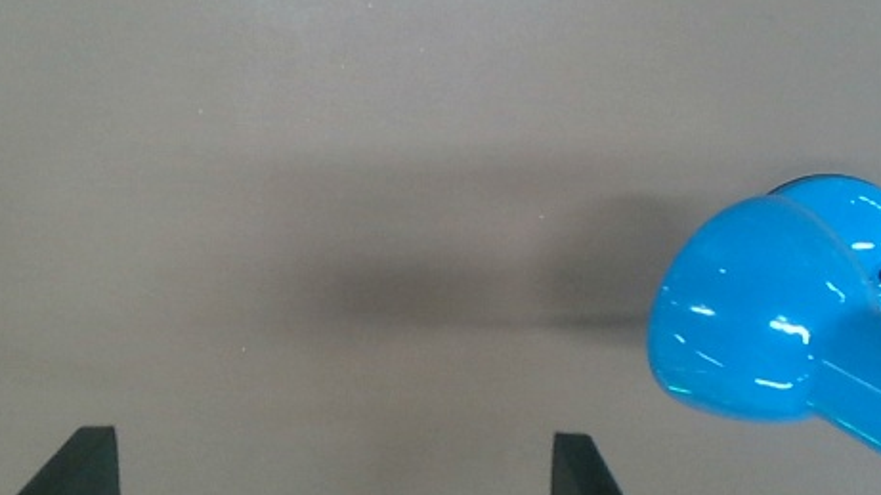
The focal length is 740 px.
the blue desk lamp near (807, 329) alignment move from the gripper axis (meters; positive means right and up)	(+0.188, -0.021)
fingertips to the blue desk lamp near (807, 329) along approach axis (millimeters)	143
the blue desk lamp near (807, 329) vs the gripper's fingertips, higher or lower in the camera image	higher
